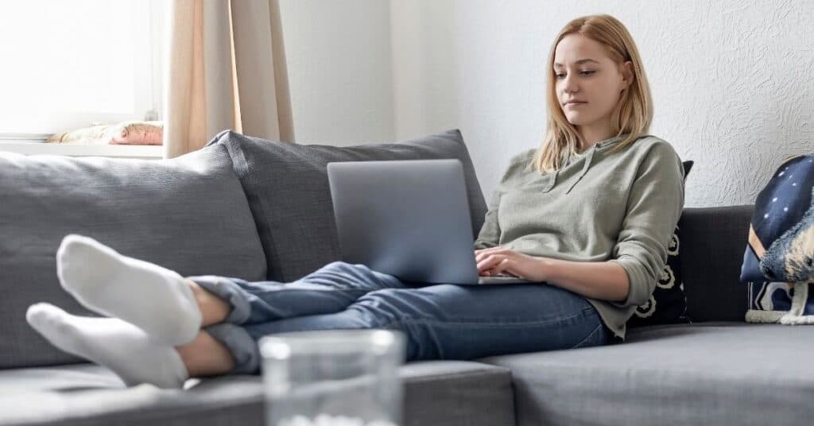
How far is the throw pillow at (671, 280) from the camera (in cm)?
201.0
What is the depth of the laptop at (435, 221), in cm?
165.1
